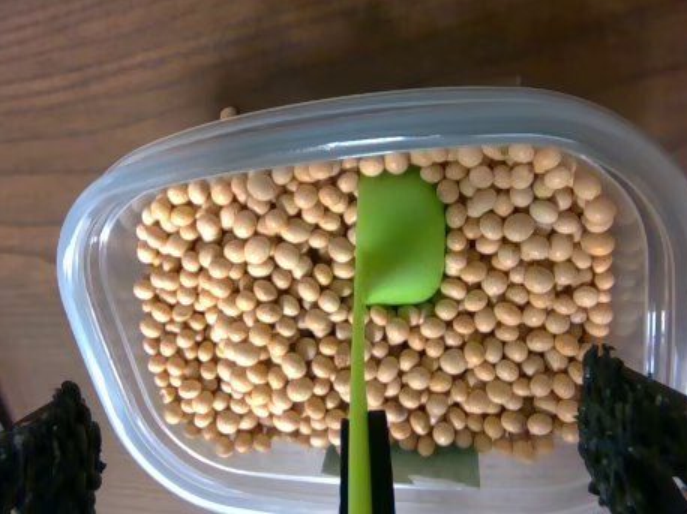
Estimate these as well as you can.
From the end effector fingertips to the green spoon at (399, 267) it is 5 centimeters.
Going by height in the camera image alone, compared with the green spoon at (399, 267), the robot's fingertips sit lower.
